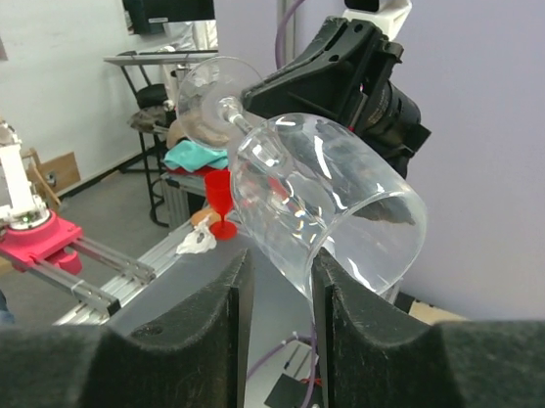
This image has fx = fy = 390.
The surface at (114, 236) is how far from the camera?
2.350 m.
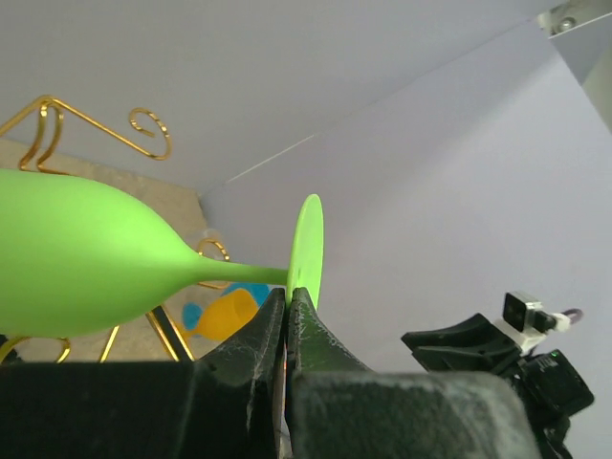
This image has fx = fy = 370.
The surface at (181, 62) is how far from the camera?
0.565 m.
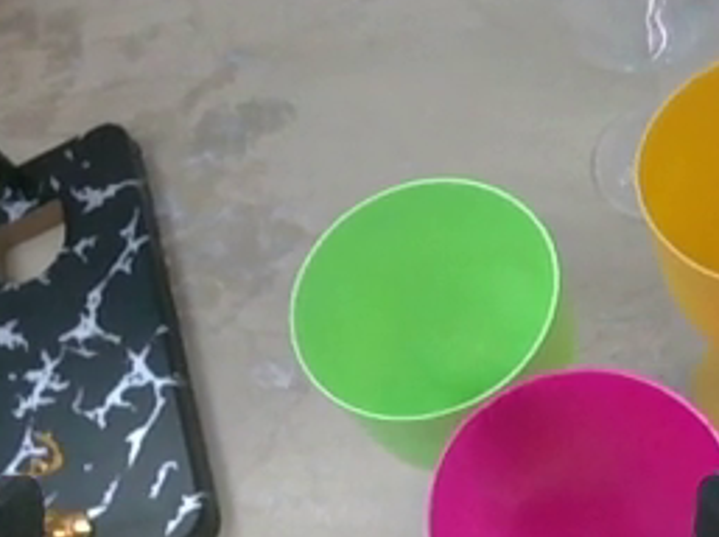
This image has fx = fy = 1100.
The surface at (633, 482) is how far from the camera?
0.337 m.
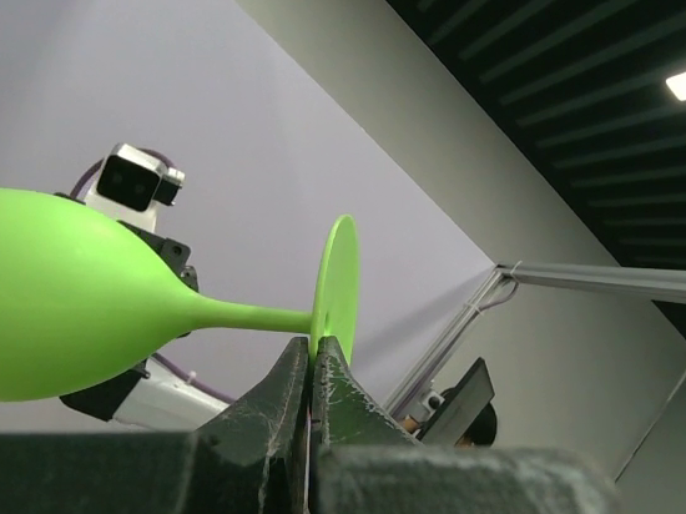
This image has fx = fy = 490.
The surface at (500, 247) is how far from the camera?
2.592 m.
